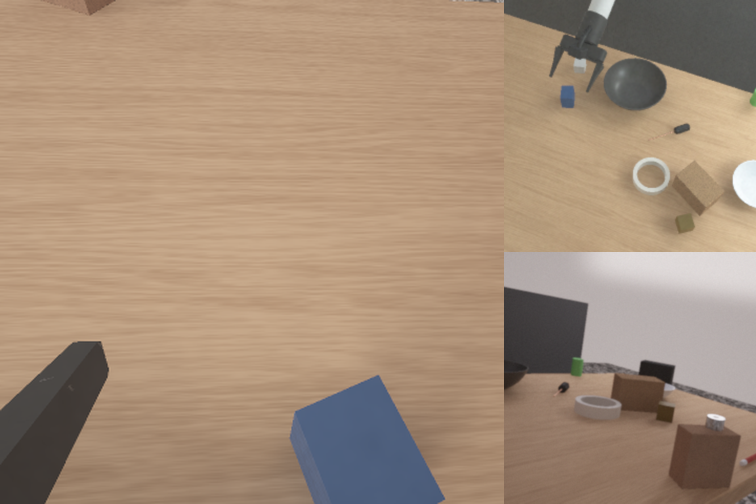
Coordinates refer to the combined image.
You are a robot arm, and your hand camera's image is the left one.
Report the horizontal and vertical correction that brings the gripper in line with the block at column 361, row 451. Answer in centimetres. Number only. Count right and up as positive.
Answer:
[+1.3, -5.9]
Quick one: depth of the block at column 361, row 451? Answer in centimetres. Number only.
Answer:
13.3
